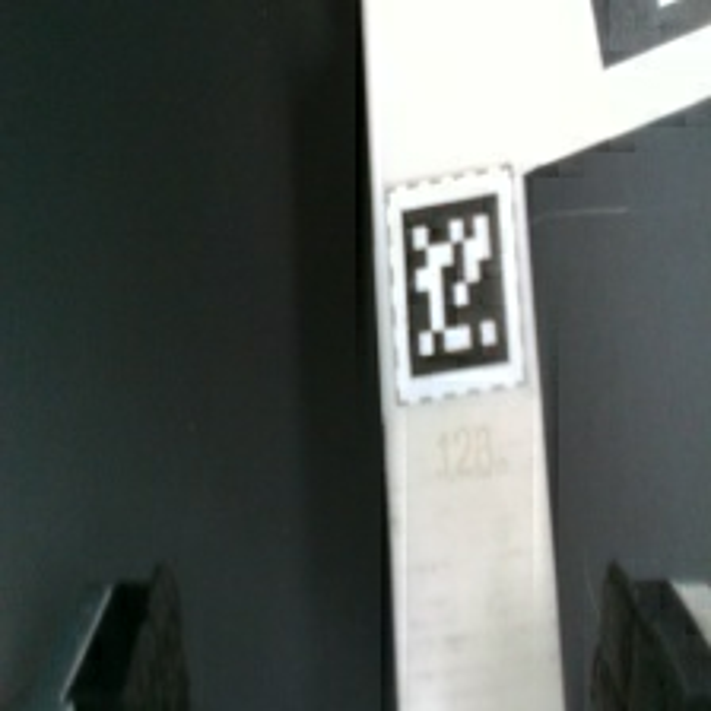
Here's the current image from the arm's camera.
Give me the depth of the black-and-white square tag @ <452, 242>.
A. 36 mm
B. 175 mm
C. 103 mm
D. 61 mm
C. 103 mm
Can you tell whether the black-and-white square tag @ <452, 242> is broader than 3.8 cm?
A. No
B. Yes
A. No
